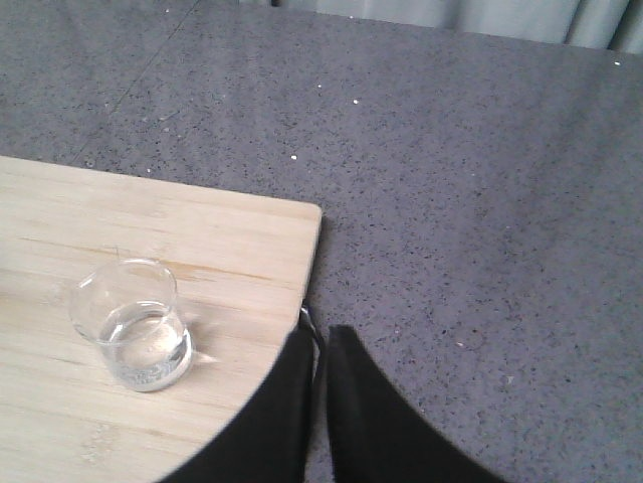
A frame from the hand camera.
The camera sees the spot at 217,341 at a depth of 288 mm.
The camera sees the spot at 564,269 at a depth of 355 mm.
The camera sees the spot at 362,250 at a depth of 360 mm.
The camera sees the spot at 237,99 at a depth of 472 mm.
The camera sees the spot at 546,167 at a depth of 426 mm.
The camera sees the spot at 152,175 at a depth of 400 mm.
